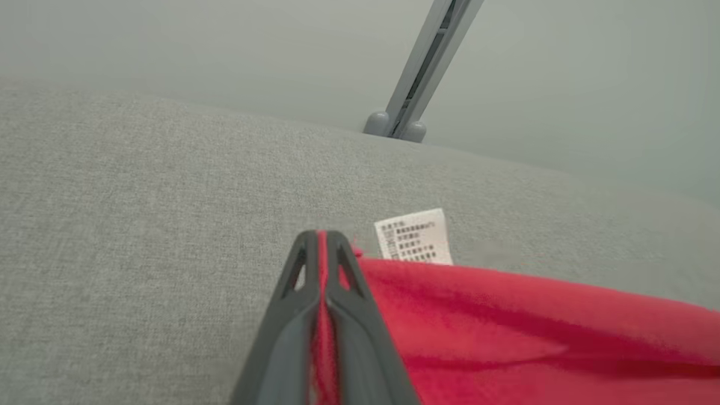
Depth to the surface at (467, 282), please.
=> 132 mm from the camera.
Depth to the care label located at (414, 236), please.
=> 143 mm from the camera.
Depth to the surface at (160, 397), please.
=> 127 mm from the camera.
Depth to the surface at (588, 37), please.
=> 648 mm from the camera.
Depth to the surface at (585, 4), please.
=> 608 mm from the camera.
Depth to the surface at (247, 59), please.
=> 579 mm from the camera.
